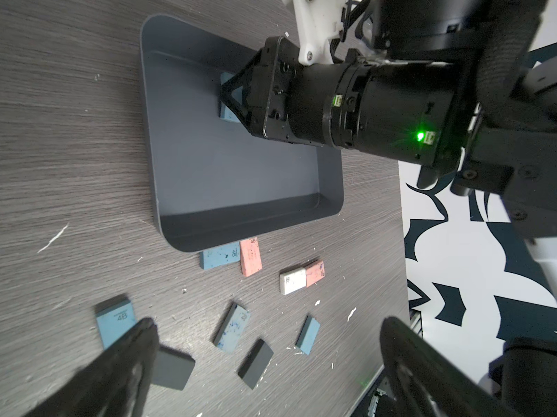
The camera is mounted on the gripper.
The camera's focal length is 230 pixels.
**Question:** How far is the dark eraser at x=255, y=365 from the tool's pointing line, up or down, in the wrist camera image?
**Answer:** Down: 0.204 m

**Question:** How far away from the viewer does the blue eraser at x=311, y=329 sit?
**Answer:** ~0.350 m

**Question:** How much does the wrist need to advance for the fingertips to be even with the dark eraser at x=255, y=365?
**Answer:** ~0.103 m

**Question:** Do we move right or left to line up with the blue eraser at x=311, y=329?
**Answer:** Right

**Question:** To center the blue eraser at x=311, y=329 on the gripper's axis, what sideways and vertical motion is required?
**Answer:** Right: 0.070 m; down: 0.231 m

